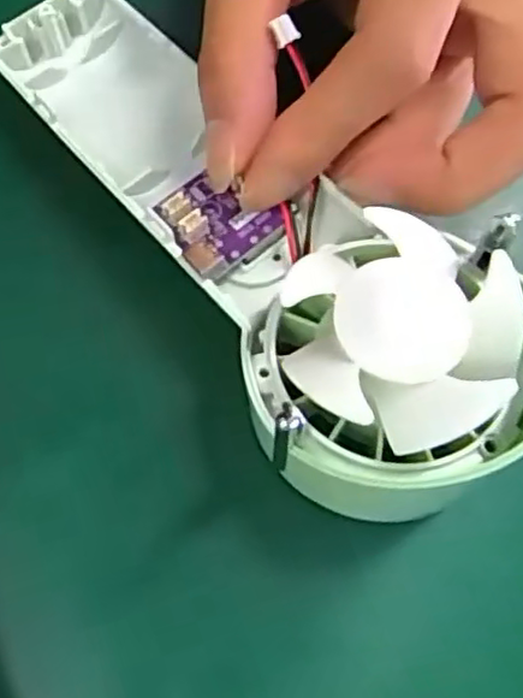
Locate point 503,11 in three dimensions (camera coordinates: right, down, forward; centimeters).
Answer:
(5.4, -7.6, 16.2)

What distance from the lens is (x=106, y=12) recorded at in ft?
0.69

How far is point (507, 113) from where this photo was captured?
0.530 feet

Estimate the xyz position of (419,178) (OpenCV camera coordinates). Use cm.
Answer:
(3.5, -3.9, 16.4)

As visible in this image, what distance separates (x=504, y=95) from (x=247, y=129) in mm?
57

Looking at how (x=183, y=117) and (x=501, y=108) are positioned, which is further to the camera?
(x=183, y=117)

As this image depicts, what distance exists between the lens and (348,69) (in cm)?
16.2

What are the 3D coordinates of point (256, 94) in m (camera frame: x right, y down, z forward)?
(-0.001, -0.061, 0.171)

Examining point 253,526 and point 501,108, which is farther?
point 253,526

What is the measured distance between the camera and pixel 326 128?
6.62 inches

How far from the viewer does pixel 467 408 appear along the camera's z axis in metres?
0.14

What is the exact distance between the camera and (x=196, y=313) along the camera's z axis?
18.9cm

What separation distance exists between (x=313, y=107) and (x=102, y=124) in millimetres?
75

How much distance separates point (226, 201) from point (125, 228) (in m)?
0.03

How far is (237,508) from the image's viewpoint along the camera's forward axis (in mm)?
188

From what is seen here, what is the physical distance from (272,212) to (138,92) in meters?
0.07

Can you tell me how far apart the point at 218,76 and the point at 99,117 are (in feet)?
0.18

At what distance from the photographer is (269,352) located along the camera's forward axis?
16.4 centimetres

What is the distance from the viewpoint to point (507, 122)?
162mm

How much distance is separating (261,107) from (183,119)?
0.116 feet
